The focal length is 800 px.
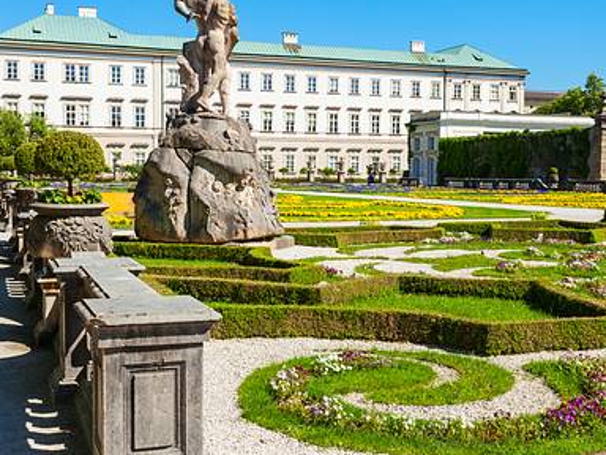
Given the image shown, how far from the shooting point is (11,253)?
14.7 metres

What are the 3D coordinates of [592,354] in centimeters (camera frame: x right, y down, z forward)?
(259, 114, 704)

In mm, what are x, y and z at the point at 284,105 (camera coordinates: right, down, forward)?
(-1653, -11428, 74652)

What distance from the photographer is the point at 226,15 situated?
541 inches

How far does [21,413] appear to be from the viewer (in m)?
5.59

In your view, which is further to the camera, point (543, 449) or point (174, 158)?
point (174, 158)

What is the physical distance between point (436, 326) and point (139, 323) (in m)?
4.27

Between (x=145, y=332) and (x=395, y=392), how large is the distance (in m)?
2.57

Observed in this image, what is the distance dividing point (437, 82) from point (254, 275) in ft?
233

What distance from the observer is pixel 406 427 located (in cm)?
492

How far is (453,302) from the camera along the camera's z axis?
9.27 m

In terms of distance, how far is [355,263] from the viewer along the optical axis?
1302 centimetres

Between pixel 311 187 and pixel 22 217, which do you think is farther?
pixel 311 187

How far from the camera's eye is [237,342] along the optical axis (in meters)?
7.68

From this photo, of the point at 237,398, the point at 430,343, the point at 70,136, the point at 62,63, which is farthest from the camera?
the point at 62,63

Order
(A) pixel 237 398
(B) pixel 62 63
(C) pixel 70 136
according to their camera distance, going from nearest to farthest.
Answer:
(A) pixel 237 398, (C) pixel 70 136, (B) pixel 62 63

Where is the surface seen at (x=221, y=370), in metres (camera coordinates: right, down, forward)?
(-0.66, 1.17, 6.63)

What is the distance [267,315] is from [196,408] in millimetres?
3860

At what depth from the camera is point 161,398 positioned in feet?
13.1

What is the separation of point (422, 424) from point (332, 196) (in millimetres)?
33184

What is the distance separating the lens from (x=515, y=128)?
6644 cm

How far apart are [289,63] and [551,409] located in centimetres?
7126

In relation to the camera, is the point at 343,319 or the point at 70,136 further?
the point at 70,136
